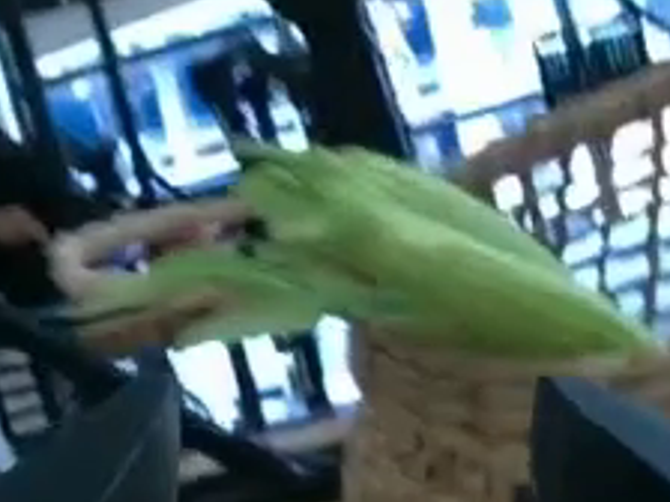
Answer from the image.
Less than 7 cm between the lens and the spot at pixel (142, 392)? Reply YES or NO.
NO.
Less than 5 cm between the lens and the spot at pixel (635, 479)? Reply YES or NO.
NO.
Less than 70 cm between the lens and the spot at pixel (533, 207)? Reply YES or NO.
YES.
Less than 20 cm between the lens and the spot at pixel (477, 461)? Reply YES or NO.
NO.
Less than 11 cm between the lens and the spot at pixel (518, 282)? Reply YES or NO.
NO.
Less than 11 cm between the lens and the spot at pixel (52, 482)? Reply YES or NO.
YES.
